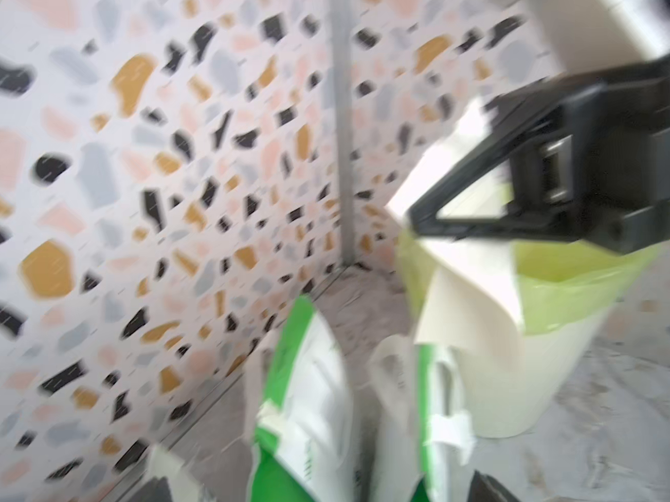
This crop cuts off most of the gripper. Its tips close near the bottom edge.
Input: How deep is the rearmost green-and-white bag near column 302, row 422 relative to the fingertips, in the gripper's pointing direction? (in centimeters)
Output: Roughly 18.9 cm.
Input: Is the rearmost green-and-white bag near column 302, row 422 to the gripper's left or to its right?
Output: Left.
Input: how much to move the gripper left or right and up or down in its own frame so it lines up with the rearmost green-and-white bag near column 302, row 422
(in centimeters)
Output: Left 1.9 cm and down 16.5 cm.
